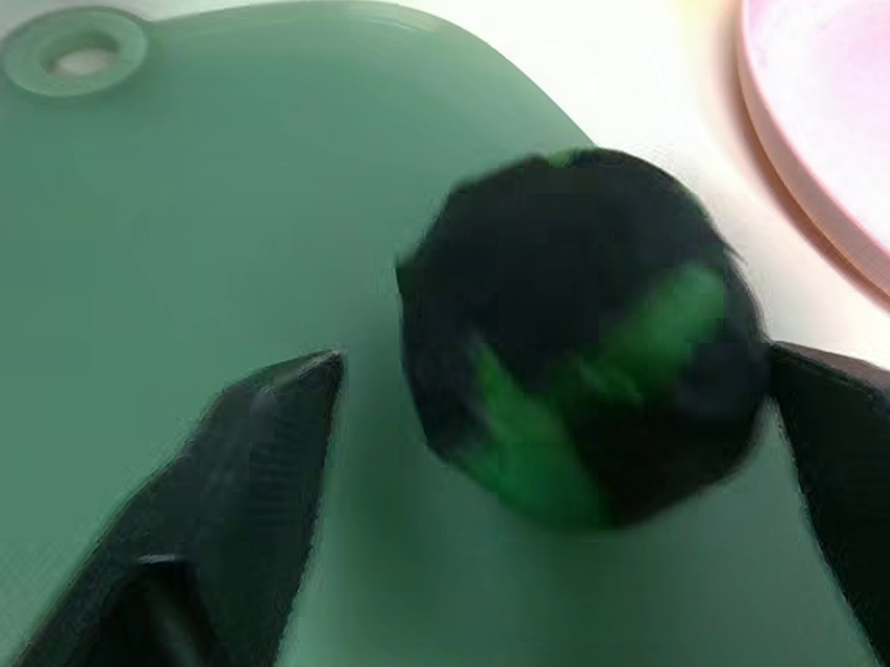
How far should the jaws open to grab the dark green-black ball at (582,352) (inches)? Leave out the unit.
2.0

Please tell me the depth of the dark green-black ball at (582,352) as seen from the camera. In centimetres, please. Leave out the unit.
8.0

